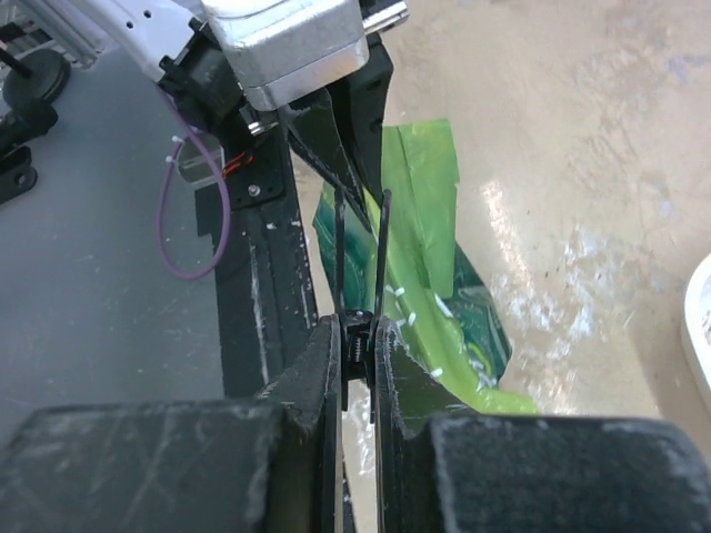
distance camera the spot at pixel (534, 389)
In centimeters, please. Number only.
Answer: 37.9
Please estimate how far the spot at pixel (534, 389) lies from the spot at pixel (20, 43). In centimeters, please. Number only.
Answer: 95.5
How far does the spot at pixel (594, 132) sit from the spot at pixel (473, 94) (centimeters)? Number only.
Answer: 13.4
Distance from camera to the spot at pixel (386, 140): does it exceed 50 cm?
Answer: nope
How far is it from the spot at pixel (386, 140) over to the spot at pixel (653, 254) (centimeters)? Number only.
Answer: 27.5
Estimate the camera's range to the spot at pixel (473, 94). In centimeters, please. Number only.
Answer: 48.7
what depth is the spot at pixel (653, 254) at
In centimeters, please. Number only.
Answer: 38.7
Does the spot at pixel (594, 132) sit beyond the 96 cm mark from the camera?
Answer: nope
